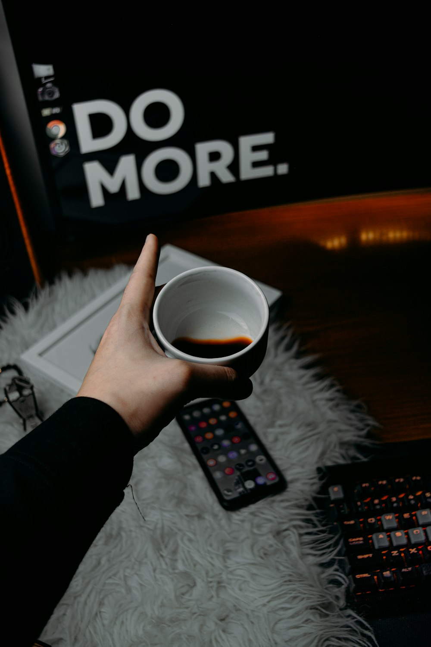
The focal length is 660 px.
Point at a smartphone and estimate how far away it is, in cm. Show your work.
Position in the image: (230, 453)
Edge pixels: (195, 404), (263, 497)
Apparent size = sqrt((263 - 195)**2 + (497 - 404)**2) = 115 px
True size ~ 10.4 cm
Depth = focal length * true size / apparent size = 660 * 10.4 / 115 = 59.7 cm
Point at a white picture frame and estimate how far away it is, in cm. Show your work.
Position in the image: (94, 320)
Edge pixels: (28, 365), (216, 264)
Apparent size = sqrt((216 - 28)**2 + (365 - 264)**2) = 213 px
True size ~ 21.9 cm
Depth = focal length * true size / apparent size = 660 * 21.9 / 213 = 67.9 cm
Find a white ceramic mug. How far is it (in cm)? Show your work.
Position in the image: (213, 316)
Edge pixels: (156, 298), (267, 336)
Apparent size = sqrt((267 - 156)**2 + (336 - 298)**2) = 117 px
True size ~ 8.8 cm
Depth = focal length * true size / apparent size = 660 * 8.8 / 117 = 49.6 cm
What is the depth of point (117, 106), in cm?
69.7
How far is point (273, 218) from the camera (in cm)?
87.7
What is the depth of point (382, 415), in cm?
61.9
